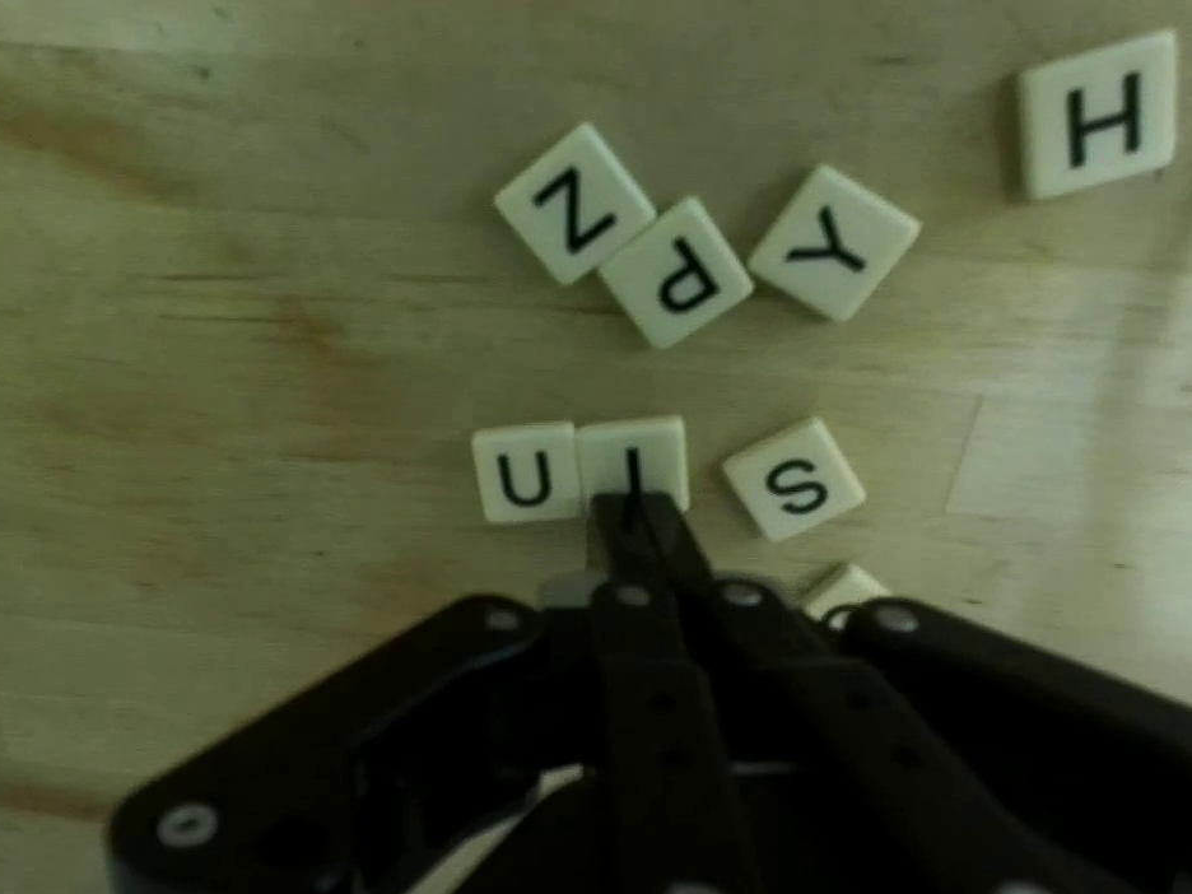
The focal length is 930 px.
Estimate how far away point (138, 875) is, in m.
0.079
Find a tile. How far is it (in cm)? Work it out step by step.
Position in the image: (839, 237)
Edges: (786, 210), (881, 279)
Apparent span = √((881 − 786)² + (279 − 210)²) = 117 px
Real span ≈ 1.9 cm
Distance from the camera = focal length × real span ÷ apparent span = 930 × 1.9 ÷ 117 = 15.1 cm
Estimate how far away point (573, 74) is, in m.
0.140
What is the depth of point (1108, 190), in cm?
13.9
